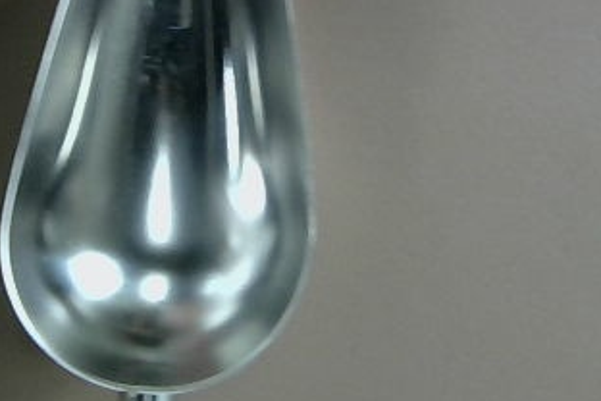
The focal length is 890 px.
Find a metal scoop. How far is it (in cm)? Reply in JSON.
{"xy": [158, 207], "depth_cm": 29.5}
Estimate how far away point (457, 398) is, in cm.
33.3
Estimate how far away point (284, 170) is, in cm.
29.5
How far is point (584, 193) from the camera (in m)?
0.323
